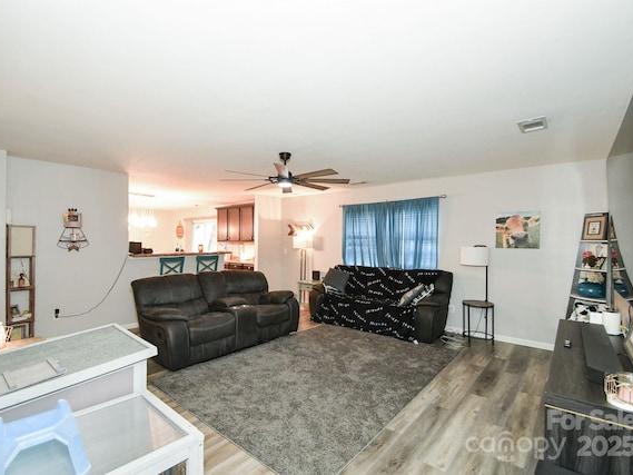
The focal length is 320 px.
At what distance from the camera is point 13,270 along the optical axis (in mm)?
3945

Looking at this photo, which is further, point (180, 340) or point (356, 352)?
point (356, 352)

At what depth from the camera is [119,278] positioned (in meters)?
4.88

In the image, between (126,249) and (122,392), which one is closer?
(122,392)

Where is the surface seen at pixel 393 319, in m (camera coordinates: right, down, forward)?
(1.12, 1.20, 4.70)

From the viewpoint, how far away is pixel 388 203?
5728 millimetres

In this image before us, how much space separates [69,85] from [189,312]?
2.85 meters

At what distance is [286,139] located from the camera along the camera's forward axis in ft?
10.5

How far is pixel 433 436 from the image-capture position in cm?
238

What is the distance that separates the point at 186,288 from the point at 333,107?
3.12 meters

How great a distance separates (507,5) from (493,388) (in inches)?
124

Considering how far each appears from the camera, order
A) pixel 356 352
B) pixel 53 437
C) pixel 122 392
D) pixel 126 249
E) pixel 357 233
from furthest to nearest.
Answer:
pixel 357 233, pixel 126 249, pixel 356 352, pixel 122 392, pixel 53 437

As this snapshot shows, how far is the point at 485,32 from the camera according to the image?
1.62m

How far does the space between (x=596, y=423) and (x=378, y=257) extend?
4434 mm

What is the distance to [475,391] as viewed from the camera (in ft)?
10.1

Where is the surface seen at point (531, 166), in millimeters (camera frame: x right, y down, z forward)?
(2891, -963, 4404)

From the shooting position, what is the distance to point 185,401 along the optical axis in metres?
2.80

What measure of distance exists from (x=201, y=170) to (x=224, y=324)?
2190mm

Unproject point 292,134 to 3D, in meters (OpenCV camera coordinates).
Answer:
(-0.24, -0.99, 3.04)

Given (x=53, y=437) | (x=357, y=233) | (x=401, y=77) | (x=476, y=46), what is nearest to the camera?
(x=53, y=437)

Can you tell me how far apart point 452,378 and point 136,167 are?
4719mm

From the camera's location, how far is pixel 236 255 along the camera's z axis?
876cm

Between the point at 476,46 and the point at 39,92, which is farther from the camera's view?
the point at 39,92
